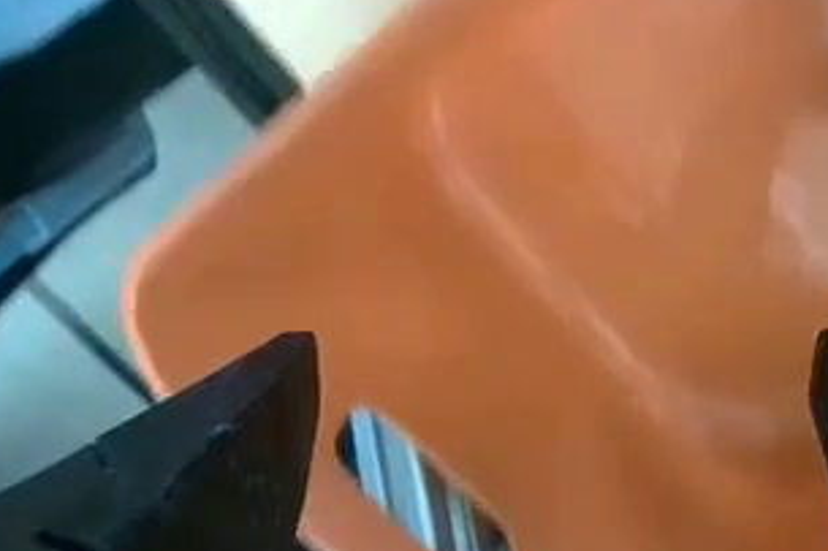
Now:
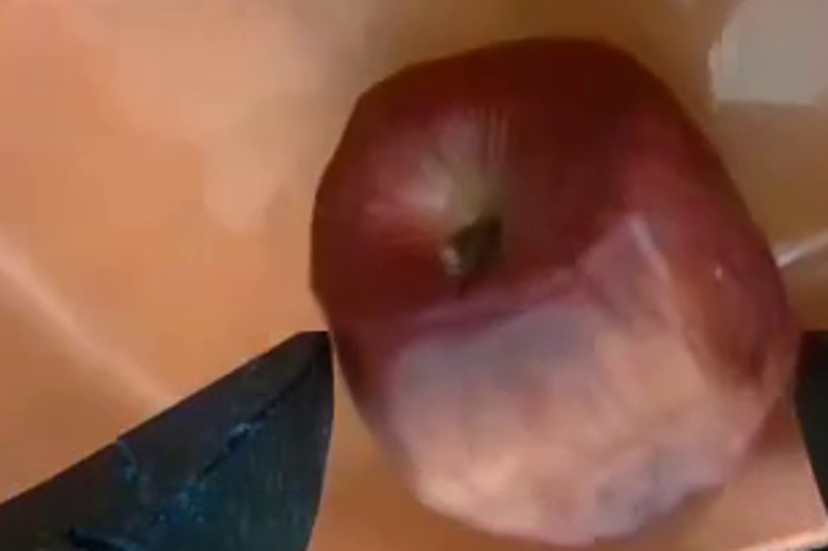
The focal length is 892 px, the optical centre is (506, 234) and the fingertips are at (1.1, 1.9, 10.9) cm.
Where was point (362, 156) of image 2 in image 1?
out of view
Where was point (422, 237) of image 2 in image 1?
out of view
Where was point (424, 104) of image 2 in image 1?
out of view
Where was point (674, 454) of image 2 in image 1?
out of view
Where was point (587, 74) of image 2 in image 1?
out of view
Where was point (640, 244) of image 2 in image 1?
out of view
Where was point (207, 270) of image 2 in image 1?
[701, 269]
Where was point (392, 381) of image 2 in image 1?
out of view
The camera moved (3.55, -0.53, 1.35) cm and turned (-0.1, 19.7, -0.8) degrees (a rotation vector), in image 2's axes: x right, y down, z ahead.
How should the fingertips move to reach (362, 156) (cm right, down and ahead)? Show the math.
Match in image 1: out of view, so can't triangulate
Depth ≈ 11.7 cm
Right of the camera = (x − centre x) × depth ÷ focal length = (362 − 506) × 11.7 ÷ 892 = -1.9 cm
Down from the camera = (y − centre y) × depth ÷ focal length = (156 − 234) × 11.7 ÷ 892 = -1.0 cm
Offset = (right, down, depth) − fingertips = (-1.9, -1.0, 11.7) − (1.1, 1.9, 10.9) = (-3.0, -2.9, 0.8) cm
Between the fingers? no
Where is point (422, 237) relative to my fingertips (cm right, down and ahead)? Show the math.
Match in image 1: out of view, so can't triangulate
Depth ≈ 11.2 cm
Right of the camera = (x − centre x) × depth ÷ focal length = (422 − 506) × 11.2 ÷ 892 = -1.1 cm
Down from the camera = (y − centre y) × depth ÷ focal length = (237 − 234) × 11.2 ÷ 892 = 0.0 cm
Offset = (right, down, depth) − fingertips = (-1.1, 0.0, 11.2) − (1.1, 1.9, 10.9) = (-2.2, -1.9, 0.3) cm
Between the fingers? maybe
